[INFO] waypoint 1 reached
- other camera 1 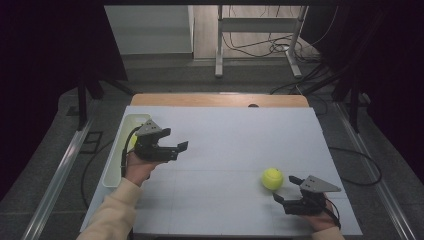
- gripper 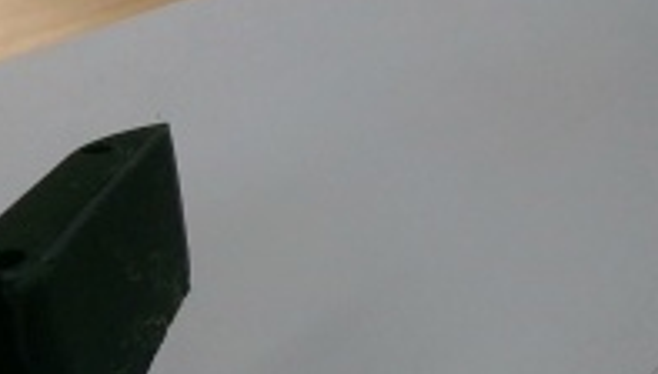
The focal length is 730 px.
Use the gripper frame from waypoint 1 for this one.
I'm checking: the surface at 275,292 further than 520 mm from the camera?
no
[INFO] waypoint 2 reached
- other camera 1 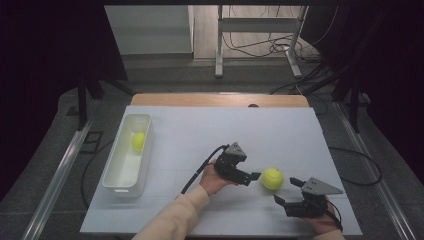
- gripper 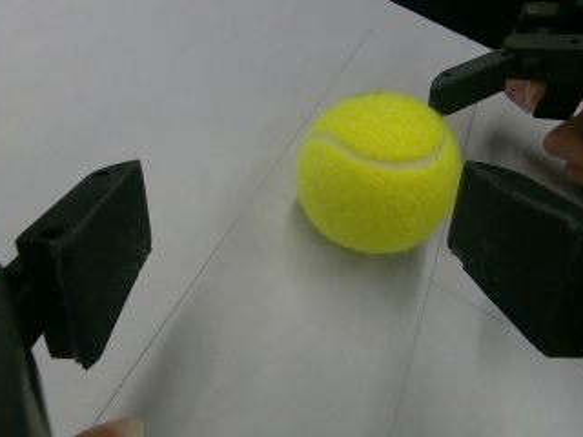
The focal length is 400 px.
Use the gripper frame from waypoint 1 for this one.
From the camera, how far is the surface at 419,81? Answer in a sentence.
By my estimate, the surface at 419,81 is 370 mm from the camera.
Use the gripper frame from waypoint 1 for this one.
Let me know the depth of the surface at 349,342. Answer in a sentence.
Looking through the camera, the surface at 349,342 is about 264 mm away.
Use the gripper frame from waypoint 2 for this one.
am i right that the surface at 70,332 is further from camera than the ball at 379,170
no
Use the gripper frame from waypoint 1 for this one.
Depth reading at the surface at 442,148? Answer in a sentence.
The camera is separated from the surface at 442,148 by 337 mm.
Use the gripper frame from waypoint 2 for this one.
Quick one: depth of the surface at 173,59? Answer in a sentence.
The z-distance from the camera to the surface at 173,59 is 224 mm.
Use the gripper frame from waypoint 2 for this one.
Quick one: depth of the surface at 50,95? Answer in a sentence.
The estimated depth of the surface at 50,95 from the camera is 184 mm.
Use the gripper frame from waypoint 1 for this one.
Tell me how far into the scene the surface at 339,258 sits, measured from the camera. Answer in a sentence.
The surface at 339,258 lies at roughly 291 mm from the camera.
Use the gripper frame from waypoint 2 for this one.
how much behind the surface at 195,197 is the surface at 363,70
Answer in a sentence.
The surface at 363,70 is more remote from the camera than the surface at 195,197 by 96 mm.
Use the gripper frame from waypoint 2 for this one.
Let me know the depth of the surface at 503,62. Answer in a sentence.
The surface at 503,62 sits 187 mm from the camera.
